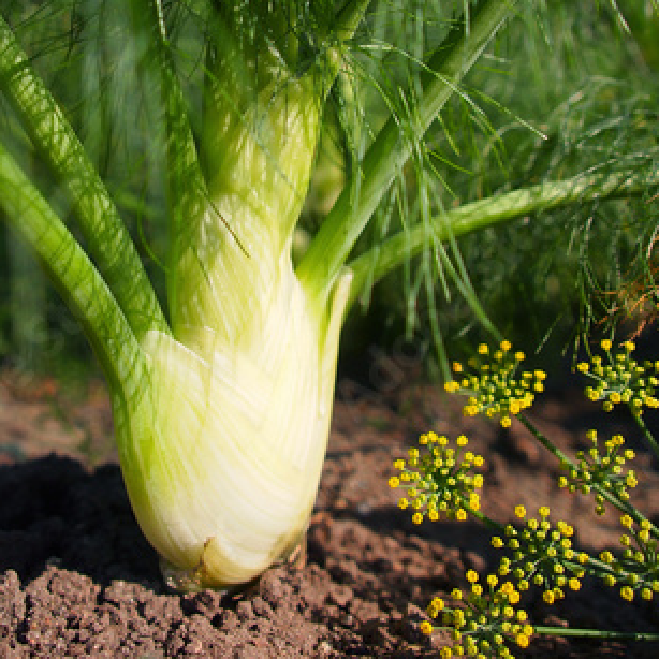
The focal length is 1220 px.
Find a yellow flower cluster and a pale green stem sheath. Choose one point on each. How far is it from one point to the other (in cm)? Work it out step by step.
Yellow flower cluster: pixel (481, 625), depth ≈ 35.6 cm
Pale green stem sheath: pixel (241, 359), depth ≈ 39.8 cm
Difference across the image ≈ 10.1 cm
Depth difference = 39.8 - 35.6 = 4.2 cm
Straight-line distance = sqrt(difference across the image^2 + depth difference^2) = sqrt(10.1^2 + 4.2^2) = 10.9 cm
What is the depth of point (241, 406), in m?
0.393
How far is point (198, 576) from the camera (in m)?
0.391
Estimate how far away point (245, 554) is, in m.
0.394
